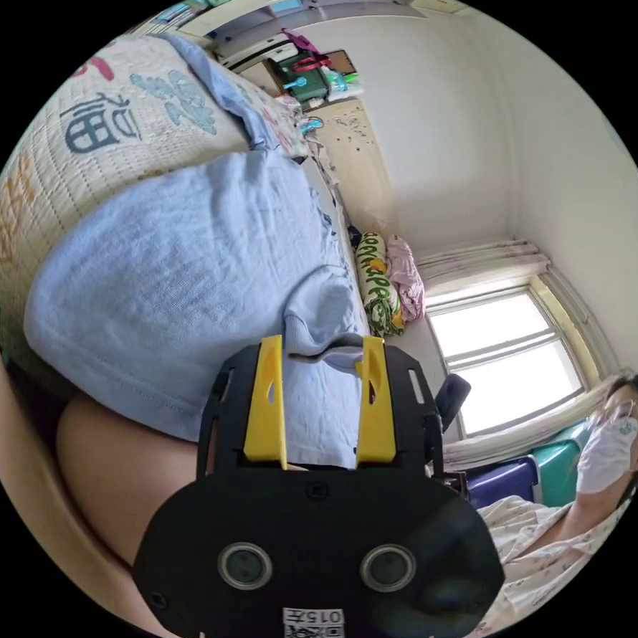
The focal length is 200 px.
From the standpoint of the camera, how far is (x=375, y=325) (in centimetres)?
226.2

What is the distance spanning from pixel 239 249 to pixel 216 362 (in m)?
0.148

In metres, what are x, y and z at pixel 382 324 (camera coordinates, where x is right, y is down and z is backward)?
(0.735, 0.058, -2.262)

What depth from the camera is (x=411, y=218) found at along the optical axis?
2.825 meters

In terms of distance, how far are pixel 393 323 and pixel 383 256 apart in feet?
2.828

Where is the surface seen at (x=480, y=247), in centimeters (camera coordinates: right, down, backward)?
(264.5, -122.2, -256.6)

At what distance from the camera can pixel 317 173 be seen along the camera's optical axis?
1477mm

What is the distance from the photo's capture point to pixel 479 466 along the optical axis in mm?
958

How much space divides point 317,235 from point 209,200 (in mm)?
525

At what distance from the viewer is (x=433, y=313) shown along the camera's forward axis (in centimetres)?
280.8

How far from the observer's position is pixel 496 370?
1.866m

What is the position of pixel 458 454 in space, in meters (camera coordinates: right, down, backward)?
(1.126, 1.066, -1.147)

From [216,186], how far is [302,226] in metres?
0.327

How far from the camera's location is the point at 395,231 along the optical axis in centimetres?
300.1

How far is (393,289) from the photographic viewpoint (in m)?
2.034

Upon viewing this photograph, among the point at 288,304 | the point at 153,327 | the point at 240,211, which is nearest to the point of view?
the point at 153,327

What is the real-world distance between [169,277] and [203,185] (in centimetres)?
14.9

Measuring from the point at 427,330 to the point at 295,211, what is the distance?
2.299 metres

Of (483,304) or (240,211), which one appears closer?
(240,211)

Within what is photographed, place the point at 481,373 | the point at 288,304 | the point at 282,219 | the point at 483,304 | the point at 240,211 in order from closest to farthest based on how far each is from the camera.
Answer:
the point at 240,211 → the point at 288,304 → the point at 282,219 → the point at 481,373 → the point at 483,304

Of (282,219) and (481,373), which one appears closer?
(282,219)

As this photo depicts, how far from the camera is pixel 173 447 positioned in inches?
4.30
